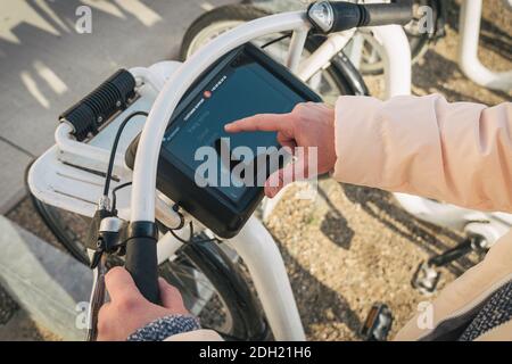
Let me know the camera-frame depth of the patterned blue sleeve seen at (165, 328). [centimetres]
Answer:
80
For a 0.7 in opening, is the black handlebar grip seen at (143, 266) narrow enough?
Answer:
No
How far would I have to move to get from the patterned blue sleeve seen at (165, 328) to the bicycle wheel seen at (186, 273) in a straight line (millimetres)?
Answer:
823
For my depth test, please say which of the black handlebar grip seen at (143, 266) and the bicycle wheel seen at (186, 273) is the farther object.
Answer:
bicycle wheel
